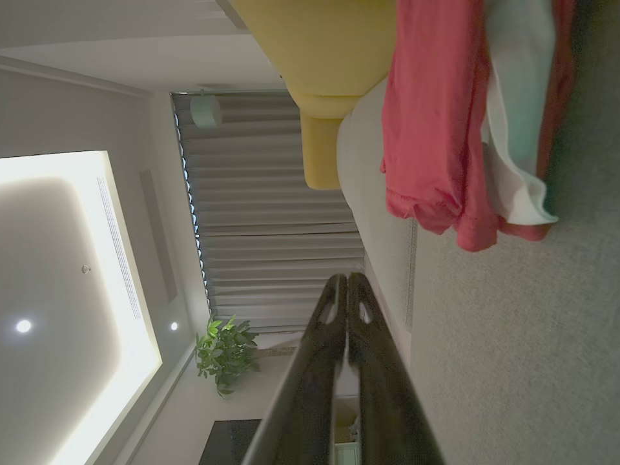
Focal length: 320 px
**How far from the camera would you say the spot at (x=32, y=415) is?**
2.12 meters.

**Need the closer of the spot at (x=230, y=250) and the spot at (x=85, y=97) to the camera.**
The spot at (x=85, y=97).

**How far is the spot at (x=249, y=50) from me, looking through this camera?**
1.92 meters.

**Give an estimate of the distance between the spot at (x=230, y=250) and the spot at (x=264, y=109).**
1.65 meters.

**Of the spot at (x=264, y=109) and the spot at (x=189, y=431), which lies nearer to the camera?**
The spot at (x=189, y=431).

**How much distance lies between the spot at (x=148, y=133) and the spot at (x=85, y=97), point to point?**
0.88 meters.

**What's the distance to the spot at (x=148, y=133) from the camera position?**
3.60 meters.

